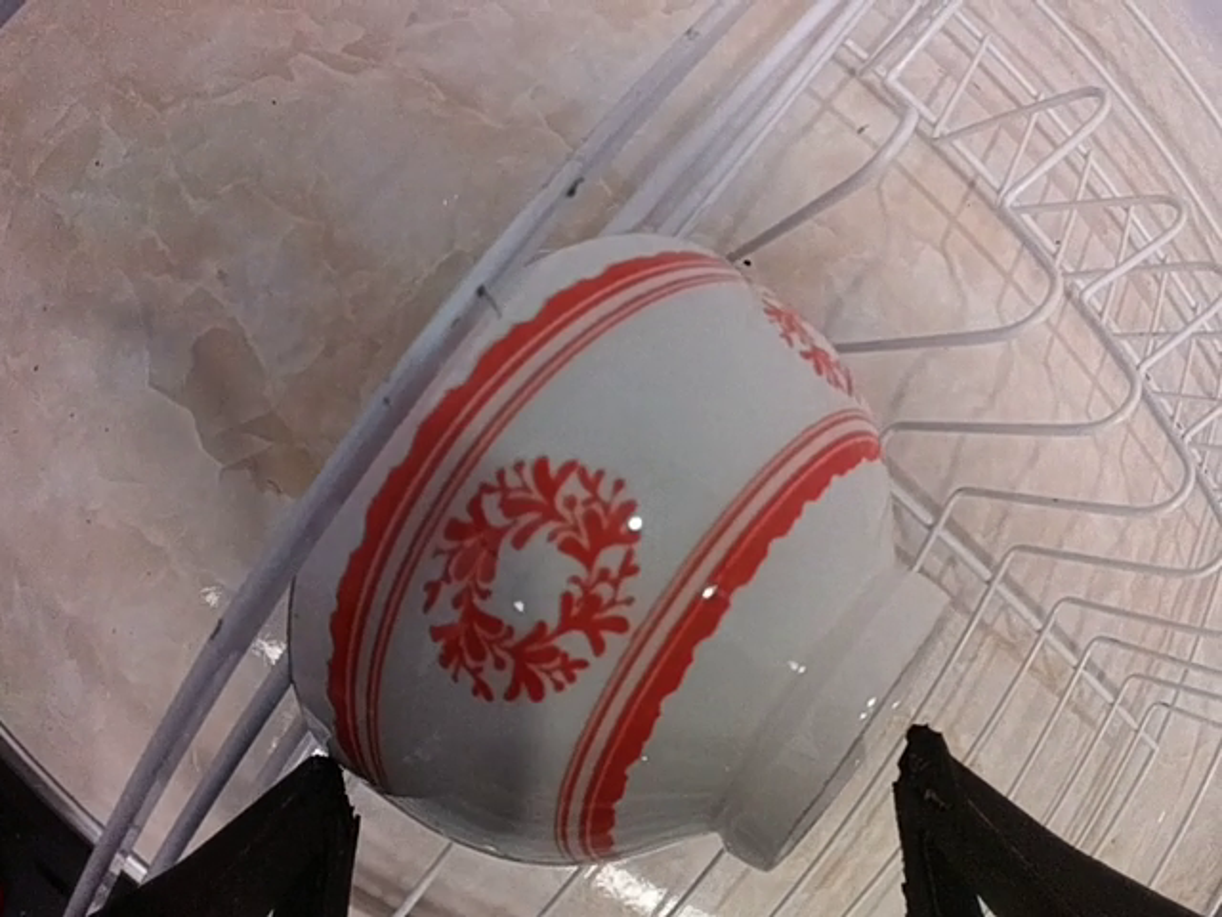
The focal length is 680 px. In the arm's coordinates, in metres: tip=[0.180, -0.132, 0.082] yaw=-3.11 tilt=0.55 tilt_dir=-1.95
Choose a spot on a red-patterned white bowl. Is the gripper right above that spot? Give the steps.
Red-patterned white bowl: pixel (608, 616)
Spot straight below the gripper: (621, 793)
Gap right in the picture ~ -0.005 m
Gap up in the picture ~ 0.031 m
Picture right, in the arm's axes = (cos(yaw), sin(yaw)) = (cos(-3.11), sin(-3.11)) = (-1.000, -0.032)
Picture up, in the arm's axes = (-sin(yaw), cos(yaw)) = (0.032, -1.000)
Move = gap right * picture right + gap up * picture up = -0.005 * (-1.000, -0.032) + 0.031 * (0.032, -1.000) = (0.006, -0.031) m
Goal = tip + move = (0.180, -0.132) + (0.006, -0.031) = (0.186, -0.163) m
Distance to move = sqrt(0.006**2 + (-0.031)**2) = 0.032 m
Lined up (within 0.02 m)? 0.032 >= 0.02, so no
